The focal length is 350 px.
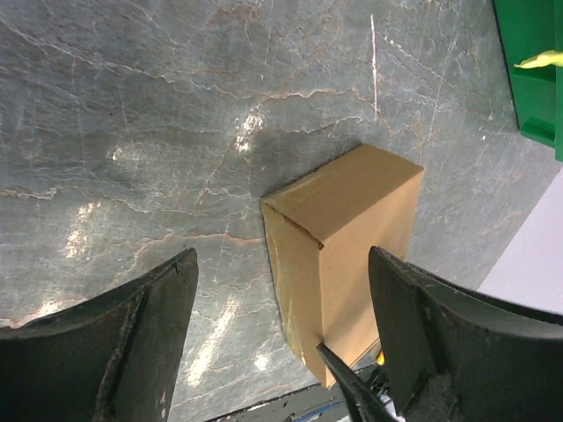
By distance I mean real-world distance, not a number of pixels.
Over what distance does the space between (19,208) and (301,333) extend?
202 millimetres

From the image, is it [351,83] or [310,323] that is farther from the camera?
[310,323]

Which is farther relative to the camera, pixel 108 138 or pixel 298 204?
pixel 298 204

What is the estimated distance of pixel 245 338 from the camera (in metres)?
0.277

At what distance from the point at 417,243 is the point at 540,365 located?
38.0cm

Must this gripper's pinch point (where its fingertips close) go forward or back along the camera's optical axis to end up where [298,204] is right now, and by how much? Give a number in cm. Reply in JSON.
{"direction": "forward", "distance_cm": 5.2}

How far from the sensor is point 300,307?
243 millimetres

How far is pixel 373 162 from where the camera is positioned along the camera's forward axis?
0.227 metres

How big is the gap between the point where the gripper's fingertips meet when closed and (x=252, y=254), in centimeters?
8.6

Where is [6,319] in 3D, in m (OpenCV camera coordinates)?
(-0.123, 0.047, 0.149)

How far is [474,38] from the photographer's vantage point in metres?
0.274

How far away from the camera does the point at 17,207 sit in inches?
5.17

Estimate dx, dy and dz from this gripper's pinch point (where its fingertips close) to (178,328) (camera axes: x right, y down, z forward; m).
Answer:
(-0.036, 0.022, -0.028)

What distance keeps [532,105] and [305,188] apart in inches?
11.93

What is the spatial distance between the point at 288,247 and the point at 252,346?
0.125m

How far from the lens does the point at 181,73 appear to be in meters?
0.145

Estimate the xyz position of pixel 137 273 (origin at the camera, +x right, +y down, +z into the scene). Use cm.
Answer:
(-7.9, 3.3, 18.1)

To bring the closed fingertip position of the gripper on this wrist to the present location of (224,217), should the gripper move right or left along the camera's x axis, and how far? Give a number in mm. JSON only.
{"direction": "left", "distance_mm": 34}

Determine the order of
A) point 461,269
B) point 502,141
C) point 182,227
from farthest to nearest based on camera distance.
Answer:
point 461,269 → point 502,141 → point 182,227

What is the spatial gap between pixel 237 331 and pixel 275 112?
16.8 cm

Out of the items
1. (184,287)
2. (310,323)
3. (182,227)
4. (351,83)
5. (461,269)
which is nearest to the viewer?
(184,287)

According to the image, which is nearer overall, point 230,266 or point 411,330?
point 411,330

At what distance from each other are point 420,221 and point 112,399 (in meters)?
0.361

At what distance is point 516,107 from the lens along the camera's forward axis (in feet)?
1.269

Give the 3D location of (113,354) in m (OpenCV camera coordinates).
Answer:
(-0.039, 0.032, 0.076)

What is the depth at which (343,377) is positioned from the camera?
0.219 m

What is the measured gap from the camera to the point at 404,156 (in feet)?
0.962
